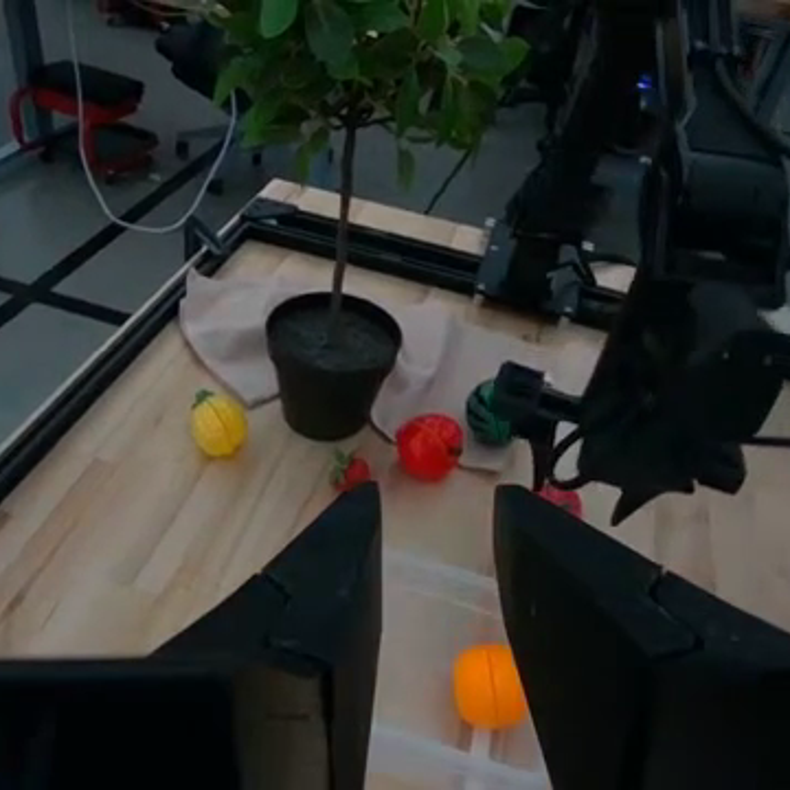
**Question:** Estimate the sideways and vertical offset of the potted plant from the gripper's line of sight. In centimetres, please. Positive means left and down.
**Answer:** 2.9, -9.6

**Question:** How far must the end effector move forward until its tips are level with the potted plant, in centimetres?
**Answer:** 33.5

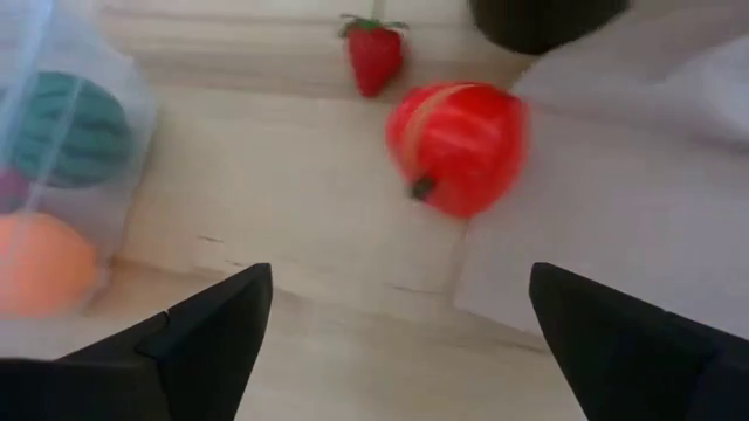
**Question:** Estimate the sideways and vertical offset of the red strawberry from the gripper's line of sight. In centimetres, please. Positive means left and down.
**Answer:** 1.0, -7.1

**Question:** How far must the end effector move forward until its tips are level with the red strawberry, in centimetres?
**Answer:** 11.4

